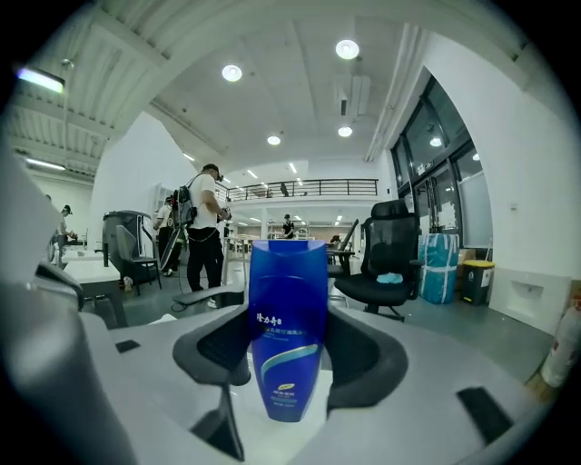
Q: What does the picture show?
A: A wide-angle view from a gripper with a blue bottle between its black fingers, in a large white workspace with office chairs and several people in the background.
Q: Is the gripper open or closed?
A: The gripper is partly open, with its fingers on either side of a blue bottle.
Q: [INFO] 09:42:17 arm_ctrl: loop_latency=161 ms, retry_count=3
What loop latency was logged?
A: The logged loop latency was 161 ms.
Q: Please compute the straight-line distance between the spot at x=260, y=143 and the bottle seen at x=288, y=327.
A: About 22.6 ft, straight-line.
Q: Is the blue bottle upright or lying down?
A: Upright, cap end down
